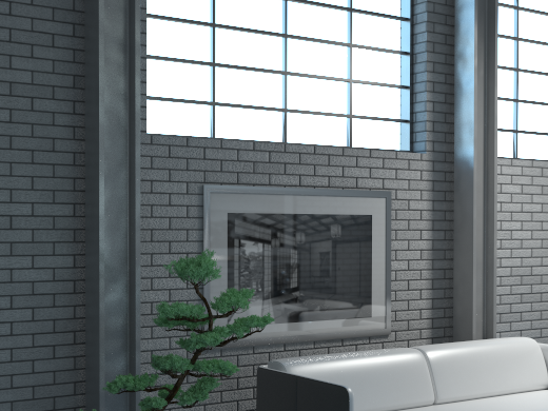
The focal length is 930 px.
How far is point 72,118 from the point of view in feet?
17.5

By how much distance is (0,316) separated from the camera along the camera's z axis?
5074 mm

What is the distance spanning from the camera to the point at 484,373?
234 inches

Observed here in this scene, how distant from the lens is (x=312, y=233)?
20.3 feet

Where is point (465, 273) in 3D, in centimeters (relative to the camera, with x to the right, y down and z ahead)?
(137, 49, 664)

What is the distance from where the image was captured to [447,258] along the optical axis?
6850 mm

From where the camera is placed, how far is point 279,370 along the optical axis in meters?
5.23

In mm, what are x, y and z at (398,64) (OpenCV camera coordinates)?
(919, -1032, 6886)

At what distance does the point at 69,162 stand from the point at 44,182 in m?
0.18

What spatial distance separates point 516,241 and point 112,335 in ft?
11.5

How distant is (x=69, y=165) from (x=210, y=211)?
920 mm

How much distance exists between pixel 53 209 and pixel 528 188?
3.86 metres

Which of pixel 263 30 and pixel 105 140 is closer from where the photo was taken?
pixel 105 140

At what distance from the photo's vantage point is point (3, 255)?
510 centimetres

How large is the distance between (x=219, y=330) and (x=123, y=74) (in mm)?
1705

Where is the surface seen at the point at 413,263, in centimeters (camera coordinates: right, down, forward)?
(100, 42, 667)

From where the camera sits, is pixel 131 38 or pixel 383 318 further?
pixel 383 318

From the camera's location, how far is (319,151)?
20.5ft

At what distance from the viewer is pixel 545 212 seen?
293 inches

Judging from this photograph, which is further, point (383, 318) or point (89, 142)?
point (383, 318)

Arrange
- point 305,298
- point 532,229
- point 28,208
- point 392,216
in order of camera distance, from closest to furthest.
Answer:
point 28,208 < point 305,298 < point 392,216 < point 532,229

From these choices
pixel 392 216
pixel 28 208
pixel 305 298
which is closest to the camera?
pixel 28 208

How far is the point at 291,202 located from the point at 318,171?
32cm
